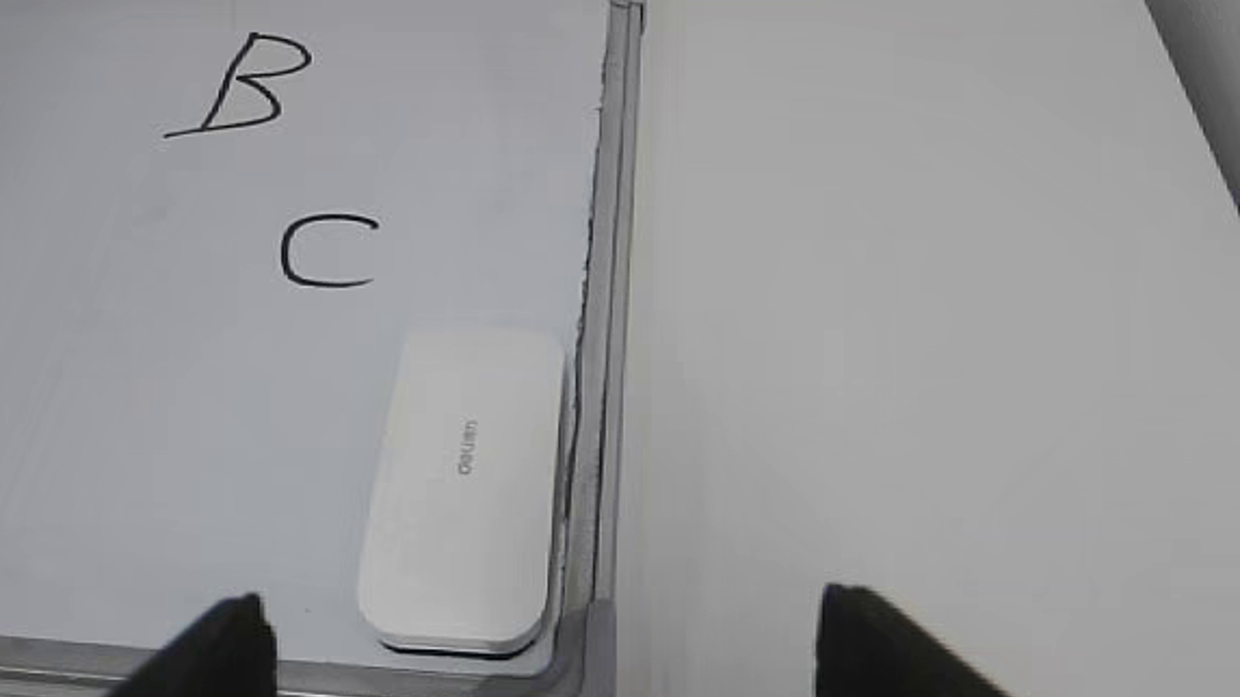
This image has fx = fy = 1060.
**Would the eraser make it through a 3 cm-wide passage? Yes or no?**
No

**Depth-wise, which is further back, the eraser or the white table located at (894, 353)?**
The white table

